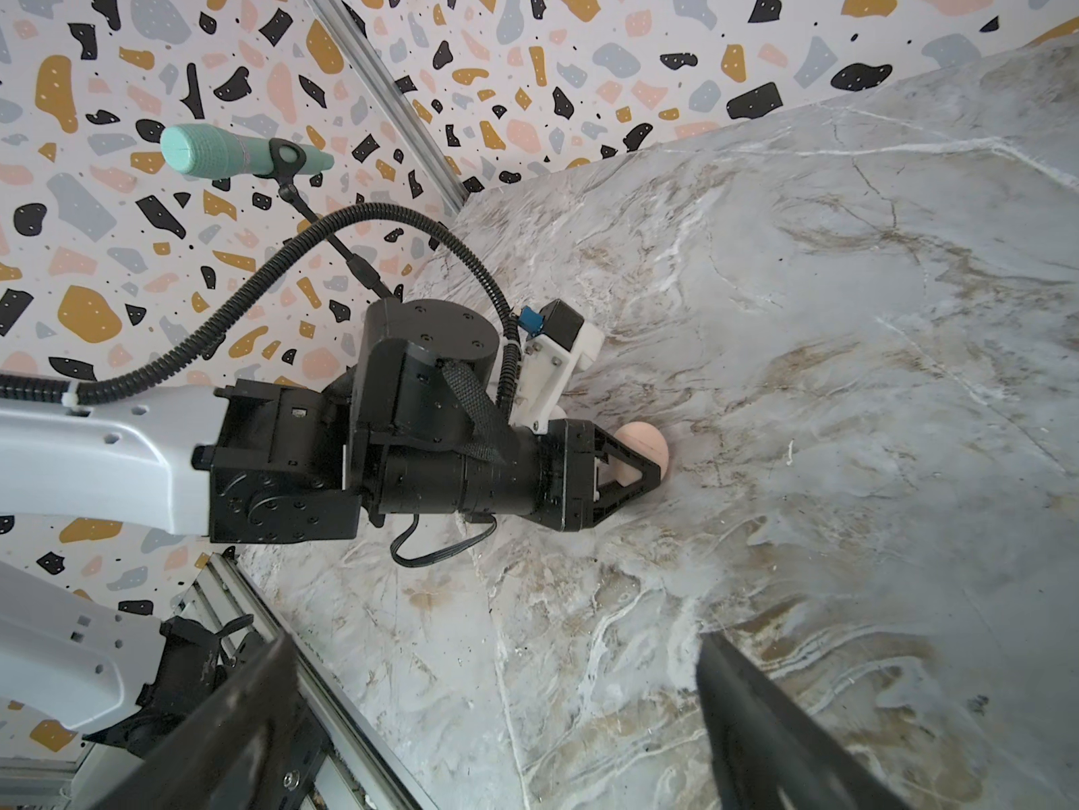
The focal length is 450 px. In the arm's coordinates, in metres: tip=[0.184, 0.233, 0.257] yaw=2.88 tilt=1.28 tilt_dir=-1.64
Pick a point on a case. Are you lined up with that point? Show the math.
Case: pixel (649, 443)
Spot straight below the gripper: (740, 778)
Offset right in the image ≈ 0.009 m, after correcting for the viewing angle (in raw pixels, the point is left of the landing spot)
Offset up in the image ≈ 0.187 m
Image right, in the arm's axes = (cos(yaw), sin(yaw)) = (cos(2.88), sin(2.88)) = (-0.966, 0.259)
Image up, in the arm's axes = (-sin(yaw), cos(yaw)) = (-0.259, -0.966)
Move = offset right · image right + offset up · image up = 0.009 · (-0.966, 0.259) + 0.187 · (-0.259, -0.966) = (-0.057, -0.178) m
Goal = tip + move = (0.184, 0.233) + (-0.057, -0.178) = (0.127, 0.055) m
Length of the move = √((-0.057)² + (-0.178)²) = 0.187 m
Lined up (within 0.02 m)? 0.187 ≥ 0.02, so no
